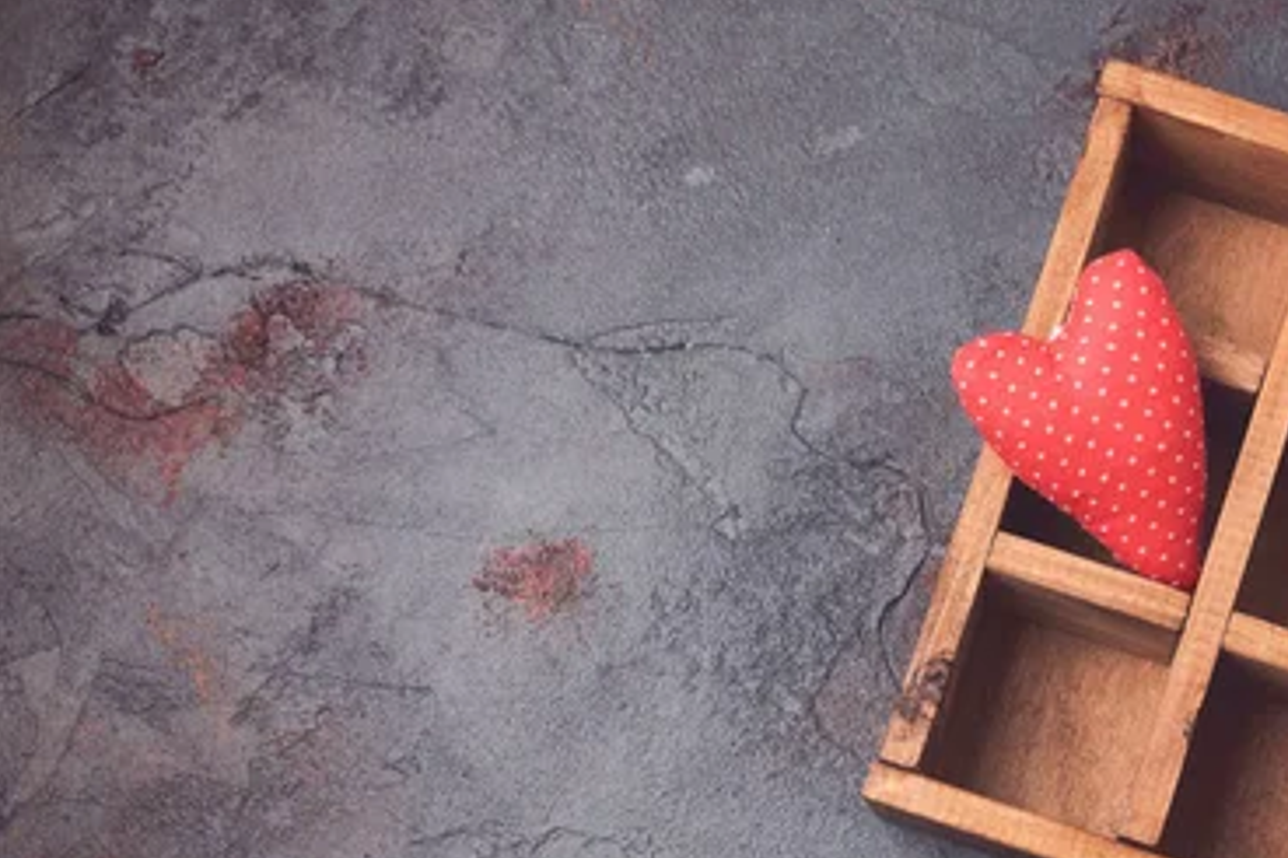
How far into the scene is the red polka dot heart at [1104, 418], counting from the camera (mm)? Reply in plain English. The red polka dot heart at [1104, 418] is at a depth of 797 mm.
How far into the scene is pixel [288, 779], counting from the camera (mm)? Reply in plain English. Pixel [288, 779] is at a depth of 897 mm.
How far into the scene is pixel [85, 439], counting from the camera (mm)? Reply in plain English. Pixel [85, 439] is at a depth of 906 mm.
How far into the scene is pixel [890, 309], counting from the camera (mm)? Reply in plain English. Pixel [890, 309] is at a depth of 909 mm.
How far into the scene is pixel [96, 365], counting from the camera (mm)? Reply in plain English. Pixel [96, 365] is at a depth of 909 mm.
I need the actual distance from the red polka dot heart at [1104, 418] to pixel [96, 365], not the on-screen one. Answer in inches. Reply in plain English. The direct distance between the red polka dot heart at [1104, 418] and pixel [96, 365] works out to 13.3 in.
